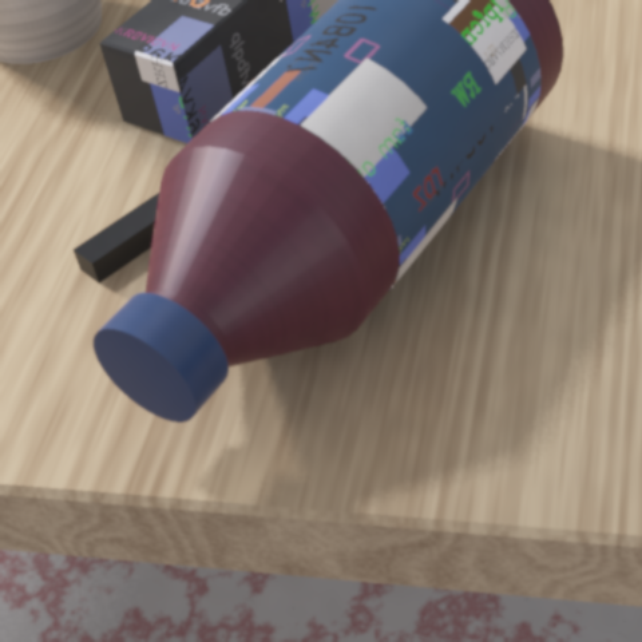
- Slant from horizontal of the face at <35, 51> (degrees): 76
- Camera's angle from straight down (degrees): 44
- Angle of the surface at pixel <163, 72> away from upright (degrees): 0
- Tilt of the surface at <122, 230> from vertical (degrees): 90
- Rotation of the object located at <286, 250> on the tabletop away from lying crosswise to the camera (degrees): 56
